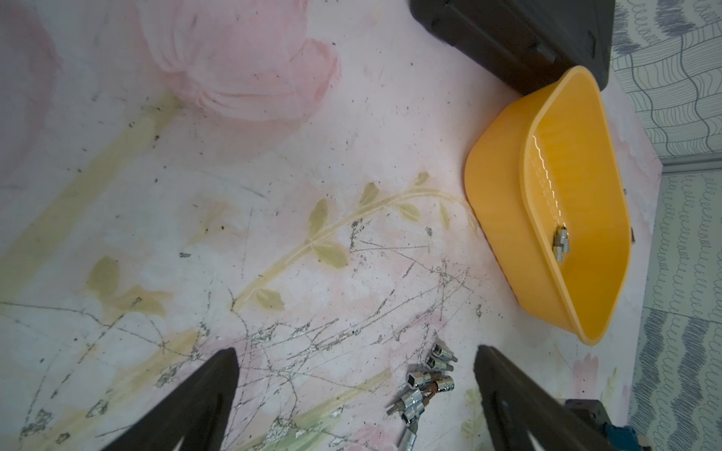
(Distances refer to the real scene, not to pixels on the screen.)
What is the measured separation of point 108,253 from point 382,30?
0.22 metres

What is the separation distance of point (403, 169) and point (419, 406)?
0.628 feet

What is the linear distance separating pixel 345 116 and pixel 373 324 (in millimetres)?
152

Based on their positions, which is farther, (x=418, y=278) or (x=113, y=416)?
(x=418, y=278)

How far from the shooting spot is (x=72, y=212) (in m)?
0.12

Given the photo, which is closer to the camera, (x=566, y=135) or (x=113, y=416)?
(x=113, y=416)

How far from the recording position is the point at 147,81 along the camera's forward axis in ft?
0.42

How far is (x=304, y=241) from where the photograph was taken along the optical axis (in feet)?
0.57

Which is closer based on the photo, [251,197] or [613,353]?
[251,197]

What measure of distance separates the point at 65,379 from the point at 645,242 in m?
0.88

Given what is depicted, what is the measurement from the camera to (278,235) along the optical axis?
0.16 metres

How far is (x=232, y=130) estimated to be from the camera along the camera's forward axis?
0.15 metres

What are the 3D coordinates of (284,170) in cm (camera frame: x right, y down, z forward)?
(-4.7, -3.0, 16.5)

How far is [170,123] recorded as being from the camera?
134 mm

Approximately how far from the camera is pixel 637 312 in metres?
0.54

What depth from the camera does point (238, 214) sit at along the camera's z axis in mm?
152

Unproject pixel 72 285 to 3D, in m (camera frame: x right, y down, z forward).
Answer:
(-0.132, 0.029, 0.118)
